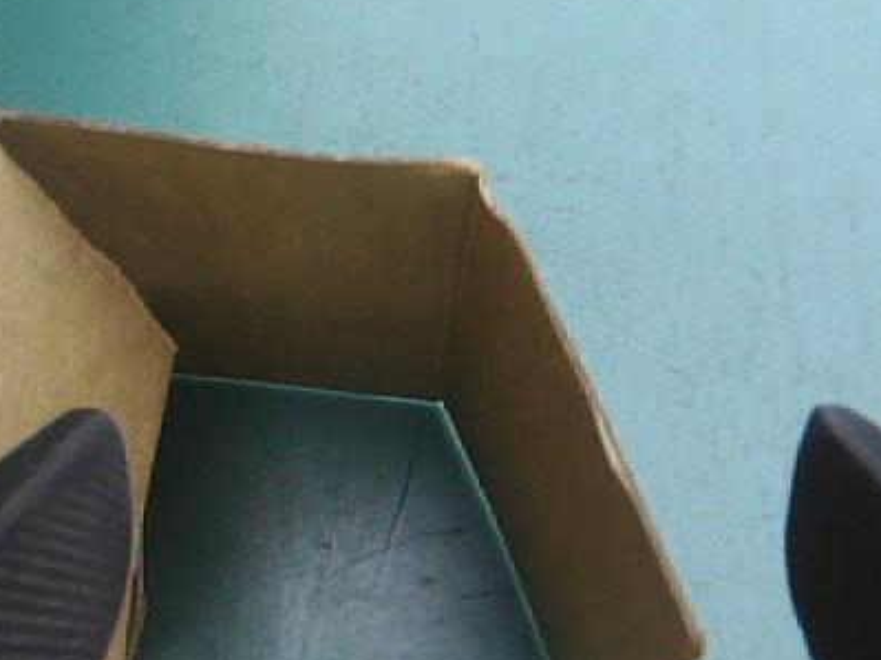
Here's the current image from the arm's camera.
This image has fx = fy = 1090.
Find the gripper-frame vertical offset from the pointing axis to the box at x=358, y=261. 46 millimetres down
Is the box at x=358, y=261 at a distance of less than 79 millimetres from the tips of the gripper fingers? nope
